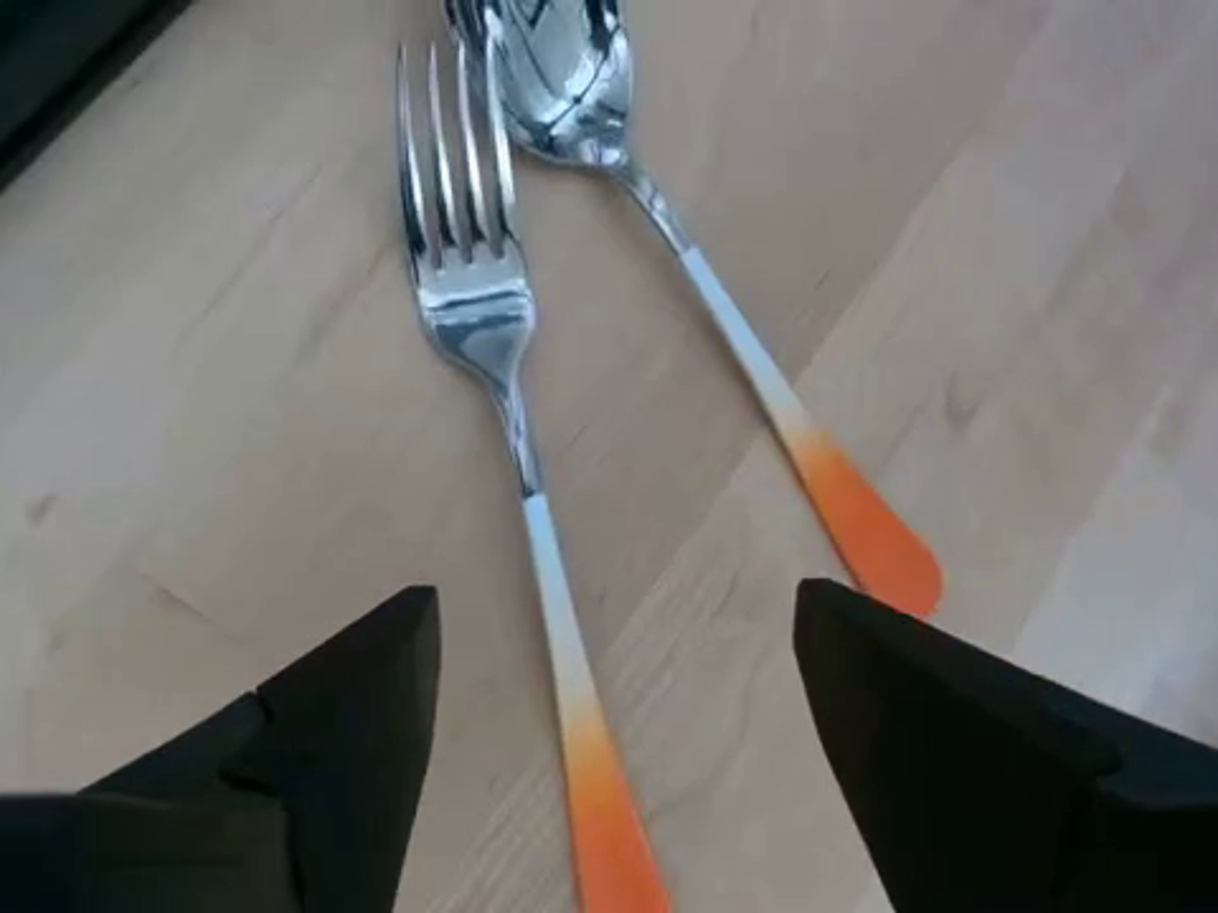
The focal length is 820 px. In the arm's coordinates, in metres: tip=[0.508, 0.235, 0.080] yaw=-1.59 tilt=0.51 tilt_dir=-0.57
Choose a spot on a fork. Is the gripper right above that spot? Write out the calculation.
Fork: at (491, 333)
Spot straight below the gripper: (491, 580)
Gap right in the picture ≈ -0.002 m
Gap up in the picture ≈ 0.053 m
Picture right, in the arm's axes = (cos(yaw), sin(yaw)) = (cos(-1.59), sin(-1.59)) = (-0.019, -1.000)
Picture up, in the arm's axes = (-sin(yaw), cos(yaw)) = (1.000, -0.019)
Move = gap right · picture right + gap up · picture up = -0.002 · (-0.019, -1.000) + 0.053 · (1.000, -0.019) = (0.053, 0.001) m
Goal = tip + move = (0.508, 0.235) + (0.053, 0.001) = (0.561, 0.236) m
Distance to move = √(0.053² + 0.001²) = 0.053 m
Lined up (within 0.02 m)? 0.053 ≥ 0.02, so no
